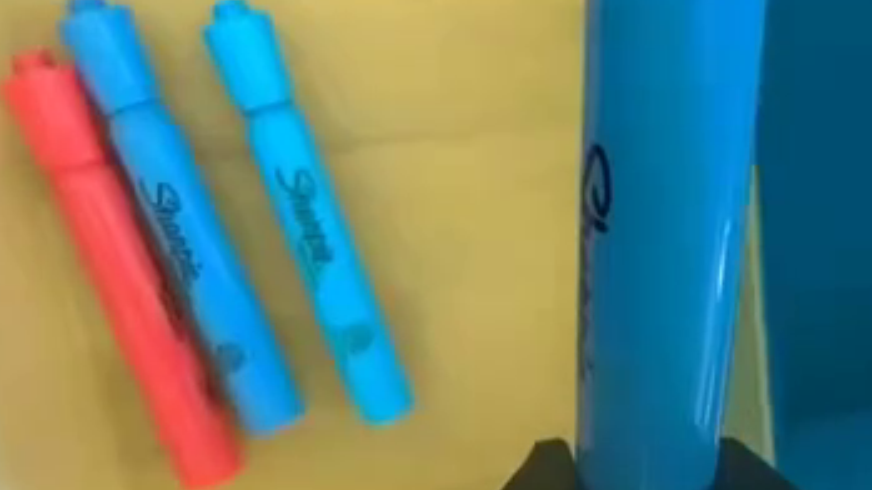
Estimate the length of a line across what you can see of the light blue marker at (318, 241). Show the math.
Physical size: about 12.2 cm
Edge pixels: (227, 1), (387, 422)
Apparent size = sqrt((387 - 227)^2 + (422 - 1)^2) = 450 px
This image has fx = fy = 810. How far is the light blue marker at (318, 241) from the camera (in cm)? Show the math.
Depth = focal length * physical size / apparent size = 810 * 12.2 / 450 = 22.0 cm
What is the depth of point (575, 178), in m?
0.268
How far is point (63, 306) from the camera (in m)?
0.223
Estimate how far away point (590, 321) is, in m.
0.086
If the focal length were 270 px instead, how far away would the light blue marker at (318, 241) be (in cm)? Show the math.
Depth = focal length * physical size / apparent size = 270 * 12.2 / 450 = 7.3 cm
